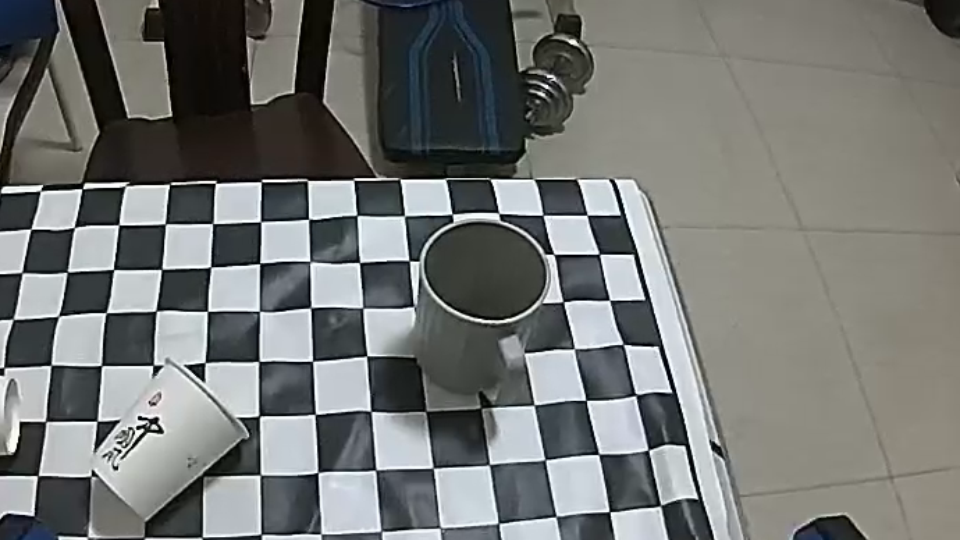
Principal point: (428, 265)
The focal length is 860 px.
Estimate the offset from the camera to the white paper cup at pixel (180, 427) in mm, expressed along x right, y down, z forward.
(-151, 91, 499)
